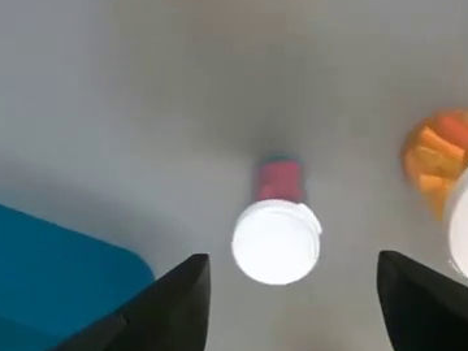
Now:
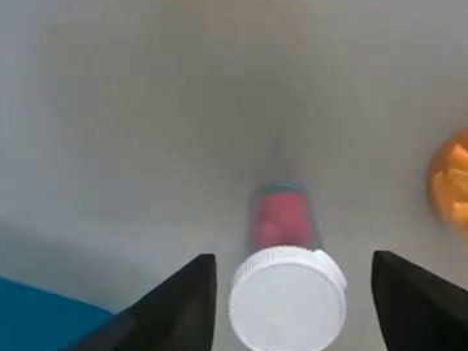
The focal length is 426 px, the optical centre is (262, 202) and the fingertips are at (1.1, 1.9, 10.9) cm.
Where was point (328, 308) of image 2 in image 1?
[305, 247]
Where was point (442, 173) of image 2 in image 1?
[412, 149]
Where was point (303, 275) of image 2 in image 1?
[288, 221]
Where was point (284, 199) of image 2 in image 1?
[280, 167]
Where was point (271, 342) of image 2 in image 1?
[263, 272]
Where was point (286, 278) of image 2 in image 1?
[275, 223]
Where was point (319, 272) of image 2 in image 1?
[300, 219]
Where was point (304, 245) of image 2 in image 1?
[292, 199]
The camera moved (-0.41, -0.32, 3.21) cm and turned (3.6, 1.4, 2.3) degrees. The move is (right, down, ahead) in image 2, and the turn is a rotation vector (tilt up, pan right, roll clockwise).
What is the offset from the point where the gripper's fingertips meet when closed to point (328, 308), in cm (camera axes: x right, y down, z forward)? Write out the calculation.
Same point in image 1: (305, 247)
Lens distortion: small
Corrected for the turn = (305, 247) rotated by (-3.6, -1.4, -2.3) degrees = (297, 273)
Disparity in y = 273 - 308 = -35 px
Pixels from centre = 273 - 202 = 71 px
Depth = (focal length · move down - pixels from centre · move ahead) / disparity = (426 · (-0.32) - 71 · 3.21) / (-35) = (-136.32 - 227.91) / (-35) = -364.23 / (-35) = 10.4 cm
Right of the camera = (x - centre x) · depth / focal length = (328 - 262) · 10.4 / 426 = 1.6 cm
Down from the camera = (y - centre y) · depth / focal length = (308 - 202) · 10.4 / 426 = 2.6 cm
Offset = (right, down, depth) - fingertips = (1.6, 2.6, 10.4) - (1.1, 1.9, 10.9) = (0.5, 0.7, -0.5) cm
If I closed now, would that point be between the fingertips? yes
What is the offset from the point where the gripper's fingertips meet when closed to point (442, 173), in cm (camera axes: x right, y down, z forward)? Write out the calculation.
Same point in image 1: (412, 149)
Lens distortion: small
Corrected for the turn = (412, 149) rotated by (-3.6, -1.4, -2.3) degrees = (398, 171)
Disparity in x = 398 - 442 = -44 px
Pixels from centre = 398 - 262 = 136 px
Depth = (focal length · move right - pixels from centre · move ahead) / disparity = (426 · (-0.41) - 136 · 3.21) / (-44) = (-174.66 - 436.56) / (-44) = -611.22 / (-44) = 13.9 cm
Right of the camera = (x - centre x) · depth / focal length = (442 - 262) · 13.9 / 426 = 5.9 cm
Down from the camera = (y - centre y) · depth / focal length = (173 - 202) · 13.9 / 426 = -0.9 cm
Offset = (right, down, depth) - fingertips = (5.9, -0.9, 13.9) - (1.1, 1.9, 10.9) = (4.8, -2.8, 3.0) cm
If I closed now, would that point be between the fingertips? no
